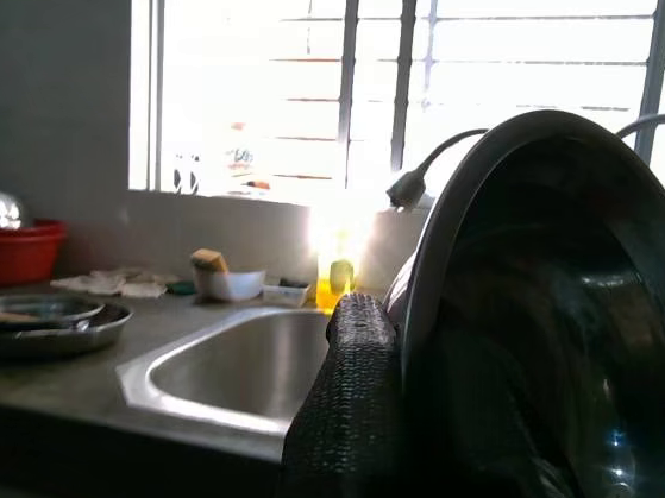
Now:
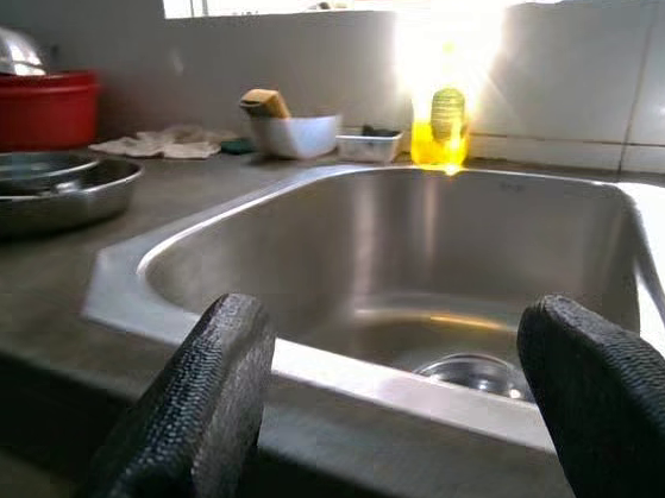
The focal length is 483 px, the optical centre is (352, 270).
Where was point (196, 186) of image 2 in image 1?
[160, 322]
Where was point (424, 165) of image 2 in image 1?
[325, 309]
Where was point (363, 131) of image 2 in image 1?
[280, 282]
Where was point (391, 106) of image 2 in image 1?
[302, 266]
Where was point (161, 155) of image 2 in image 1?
[120, 293]
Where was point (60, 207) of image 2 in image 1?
[80, 339]
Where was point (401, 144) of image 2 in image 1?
[309, 293]
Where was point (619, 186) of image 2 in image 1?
hidden
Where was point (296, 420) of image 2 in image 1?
[264, 441]
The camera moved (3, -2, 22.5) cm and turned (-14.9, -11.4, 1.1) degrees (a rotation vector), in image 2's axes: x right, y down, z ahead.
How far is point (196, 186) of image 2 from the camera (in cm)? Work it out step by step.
Same point in image 1: (160, 322)
Lens distortion: small
With the camera's turn undone = (160, 322) rotated by (14.9, 11.4, -1.1) degrees = (264, 198)
Shift in x = 264 − 196 = 68 px
Pixels from centre = 264 − 352 = -88 px
Depth = (focal length × move right − pixels from centre × move ahead) / shift = (483 × 3 − (-88) × 22.5) / 68 = (1449 − (-1980)) / 68 = 3429 / 68 = 50.4 cm
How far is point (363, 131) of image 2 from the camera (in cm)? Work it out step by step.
Same point in image 1: (280, 282)
Lens distortion: small
With the camera's turn undone = (280, 282) rotated by (14.9, 11.4, -1.1) degrees = (376, 155)
Shift in y = 155 − 131 = 24 px
Pixels from centre = 155 − 270 = -115 px
Depth = (focal length × move down − pixels from centre × move ahead) / shift = (483 × (-2) − (-115) × 22.5) / 24 = (-966 − (-2587.5)) / 24 = 1621.5 / 24 = 67.6 cm
